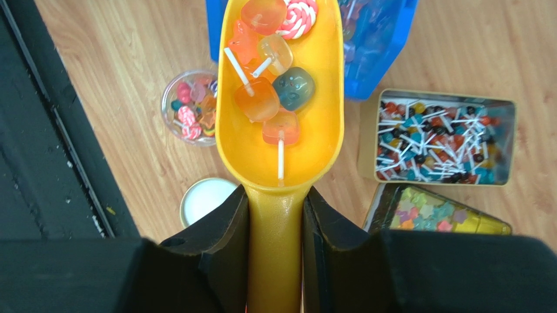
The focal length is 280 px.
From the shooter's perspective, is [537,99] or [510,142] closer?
[510,142]

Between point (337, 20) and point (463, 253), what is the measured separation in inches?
4.56

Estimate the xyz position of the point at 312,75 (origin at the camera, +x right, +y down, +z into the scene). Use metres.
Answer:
(0.018, -0.038, 0.133)

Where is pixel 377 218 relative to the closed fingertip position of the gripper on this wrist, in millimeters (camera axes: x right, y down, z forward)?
(136, 66, 221)

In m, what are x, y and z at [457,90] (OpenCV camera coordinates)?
(0.263, -0.094, 0.401)

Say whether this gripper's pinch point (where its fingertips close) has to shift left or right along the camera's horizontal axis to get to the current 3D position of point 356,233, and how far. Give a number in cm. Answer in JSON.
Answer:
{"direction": "right", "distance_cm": 2.4}

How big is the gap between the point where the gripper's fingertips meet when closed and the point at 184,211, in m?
0.246

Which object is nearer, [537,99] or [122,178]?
[122,178]

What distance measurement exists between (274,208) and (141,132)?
295 millimetres

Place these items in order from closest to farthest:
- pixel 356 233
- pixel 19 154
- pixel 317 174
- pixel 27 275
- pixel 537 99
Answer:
pixel 27 275 < pixel 356 233 < pixel 317 174 < pixel 19 154 < pixel 537 99

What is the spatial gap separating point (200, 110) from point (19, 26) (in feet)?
0.785

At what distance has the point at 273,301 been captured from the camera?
0.365ft

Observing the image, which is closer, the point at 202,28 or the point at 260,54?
the point at 260,54

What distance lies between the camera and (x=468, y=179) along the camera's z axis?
0.387 metres

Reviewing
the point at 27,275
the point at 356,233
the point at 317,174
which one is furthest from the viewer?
the point at 317,174

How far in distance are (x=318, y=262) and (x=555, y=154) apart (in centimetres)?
55.4

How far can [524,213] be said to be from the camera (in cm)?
42.6

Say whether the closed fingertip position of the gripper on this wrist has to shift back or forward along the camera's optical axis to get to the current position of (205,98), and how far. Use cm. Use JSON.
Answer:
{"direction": "forward", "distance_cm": 16.1}

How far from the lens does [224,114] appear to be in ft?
0.399

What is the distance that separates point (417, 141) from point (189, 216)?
1.040ft

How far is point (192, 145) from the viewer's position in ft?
1.173

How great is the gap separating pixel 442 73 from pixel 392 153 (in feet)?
0.468

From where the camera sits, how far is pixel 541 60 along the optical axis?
41.5 centimetres

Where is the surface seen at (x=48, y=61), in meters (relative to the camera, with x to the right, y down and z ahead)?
(-0.276, -0.114, 0.338)

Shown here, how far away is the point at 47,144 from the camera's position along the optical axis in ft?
1.096

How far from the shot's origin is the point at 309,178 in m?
0.114

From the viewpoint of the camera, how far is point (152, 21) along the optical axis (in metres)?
0.343
